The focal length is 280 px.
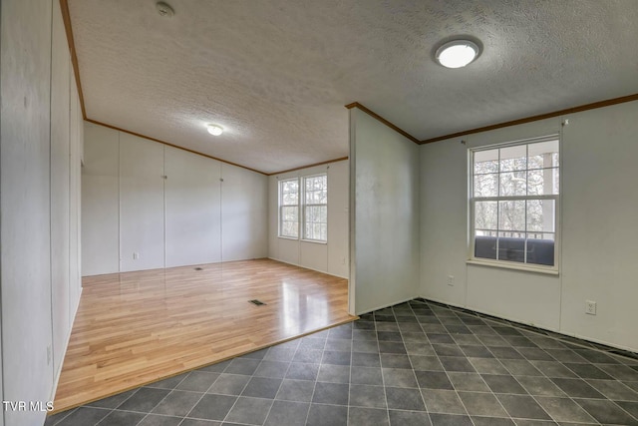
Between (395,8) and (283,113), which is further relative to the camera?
(283,113)

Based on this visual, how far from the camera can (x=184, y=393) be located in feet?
6.36

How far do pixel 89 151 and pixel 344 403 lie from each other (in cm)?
629

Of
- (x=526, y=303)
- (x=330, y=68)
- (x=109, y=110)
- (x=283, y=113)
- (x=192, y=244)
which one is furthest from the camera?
(x=192, y=244)

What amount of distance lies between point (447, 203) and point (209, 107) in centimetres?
356

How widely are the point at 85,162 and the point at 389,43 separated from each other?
19.5 feet

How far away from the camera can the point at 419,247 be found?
4.23 meters

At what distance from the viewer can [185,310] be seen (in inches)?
140

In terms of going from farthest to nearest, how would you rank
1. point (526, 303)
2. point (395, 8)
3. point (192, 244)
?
point (192, 244) > point (526, 303) > point (395, 8)

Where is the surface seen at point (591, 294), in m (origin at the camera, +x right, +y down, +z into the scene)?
(2.67, 0.80, 2.77)

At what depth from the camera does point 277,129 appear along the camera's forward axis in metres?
4.47

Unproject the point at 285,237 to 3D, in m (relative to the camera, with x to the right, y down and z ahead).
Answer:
(-0.85, 0.63, 7.17)

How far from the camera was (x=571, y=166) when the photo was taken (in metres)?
2.89

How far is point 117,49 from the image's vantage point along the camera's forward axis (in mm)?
2902

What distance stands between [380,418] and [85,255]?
19.8ft

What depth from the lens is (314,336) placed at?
2850 millimetres

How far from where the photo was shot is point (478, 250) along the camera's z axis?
3.66 metres

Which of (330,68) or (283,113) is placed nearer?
(330,68)

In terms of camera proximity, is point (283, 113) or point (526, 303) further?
point (283, 113)

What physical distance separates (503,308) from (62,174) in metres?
4.76

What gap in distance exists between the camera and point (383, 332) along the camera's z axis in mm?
2955

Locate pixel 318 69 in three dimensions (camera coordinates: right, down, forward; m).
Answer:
(0.00, -1.38, 2.71)

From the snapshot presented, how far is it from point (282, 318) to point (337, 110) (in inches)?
103
